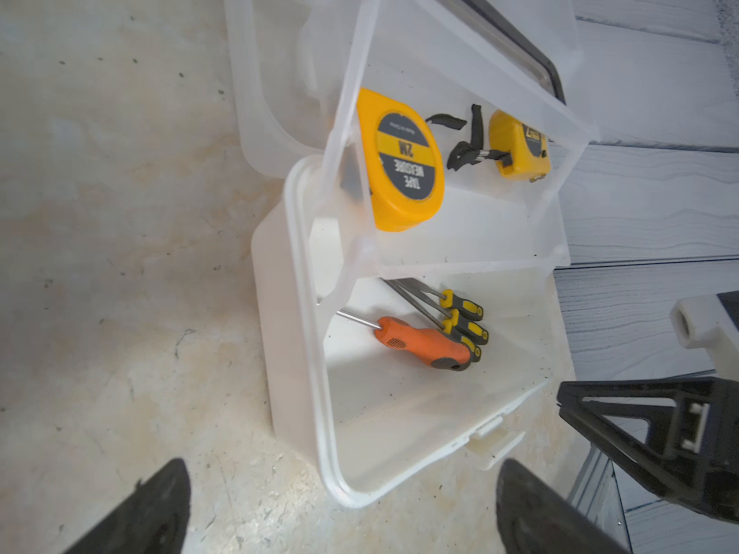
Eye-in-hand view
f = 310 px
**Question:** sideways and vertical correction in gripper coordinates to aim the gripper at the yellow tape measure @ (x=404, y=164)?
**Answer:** 3.4 centimeters right, 7.2 centimeters up

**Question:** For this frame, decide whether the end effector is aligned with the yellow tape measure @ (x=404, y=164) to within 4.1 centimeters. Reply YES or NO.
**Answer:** NO

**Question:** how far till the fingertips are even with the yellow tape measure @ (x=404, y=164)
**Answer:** Approximately 9.0 centimeters

